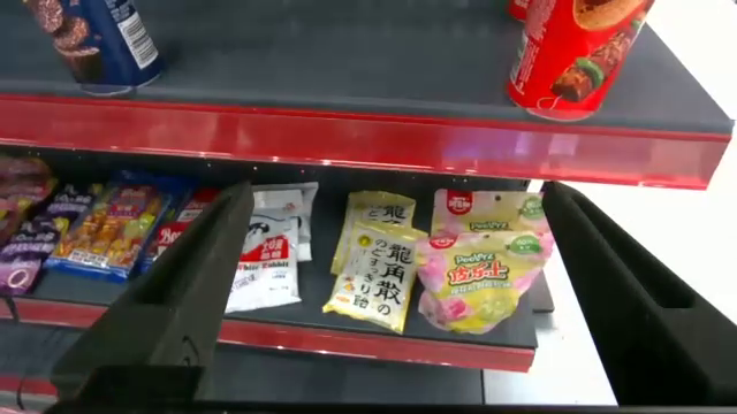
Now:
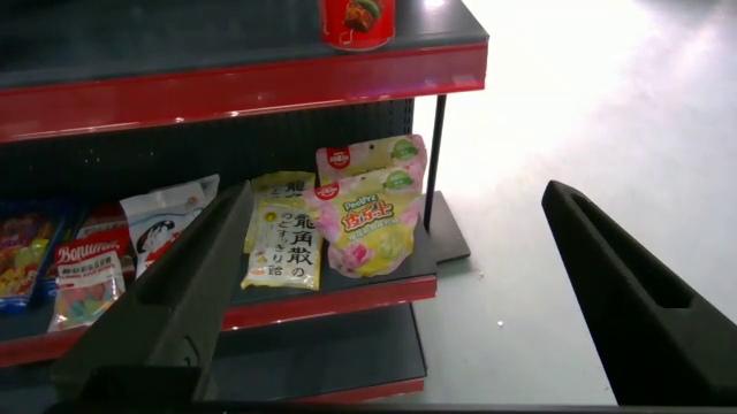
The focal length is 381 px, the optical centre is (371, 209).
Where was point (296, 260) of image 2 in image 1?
[384, 295]
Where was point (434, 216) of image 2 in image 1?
hidden
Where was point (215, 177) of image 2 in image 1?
[315, 185]
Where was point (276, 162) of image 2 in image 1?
[378, 182]
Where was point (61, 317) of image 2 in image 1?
hidden
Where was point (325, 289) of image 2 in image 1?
[407, 334]
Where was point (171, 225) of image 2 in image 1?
[265, 229]
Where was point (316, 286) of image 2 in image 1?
[399, 330]
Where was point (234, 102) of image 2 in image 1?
[393, 155]
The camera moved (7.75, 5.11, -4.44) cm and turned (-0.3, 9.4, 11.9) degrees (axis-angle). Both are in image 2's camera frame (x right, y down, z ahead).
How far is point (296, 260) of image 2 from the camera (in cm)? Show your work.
In image 1: (384, 295)
Lens distortion: small
Without the rotation = (384, 295) rotated by (0.3, -9.4, -11.9) degrees = (339, 295)
Shift in x = 339 - 296 = 43 px
Pixels from centre = 339 - 371 = -32 px
Depth = (focal length * move right - pixels from centre * move ahead) / shift = (381 * 7.75 - (-32) * (-4.44)) / 43 = (2952.75 - 142.08) / 43 = 2810.67 / 43 = 65.4 cm
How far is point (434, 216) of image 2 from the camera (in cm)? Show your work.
In image 1: hidden, so can't triangulate
Depth ≈ 140.2 cm
